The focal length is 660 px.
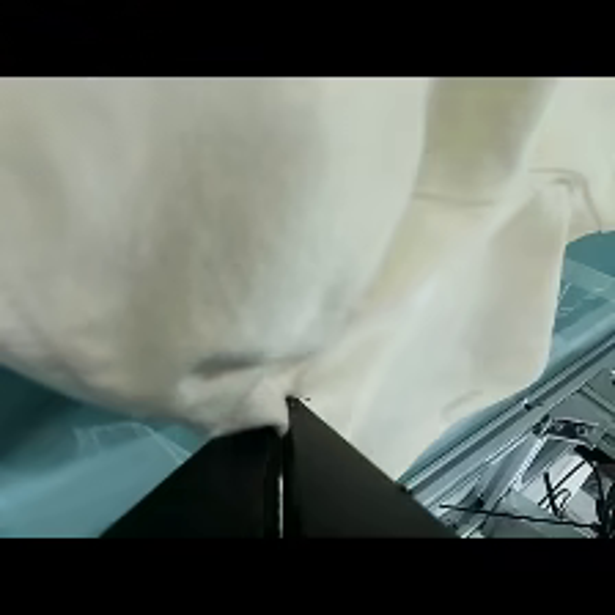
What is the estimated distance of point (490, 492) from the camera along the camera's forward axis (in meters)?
0.413
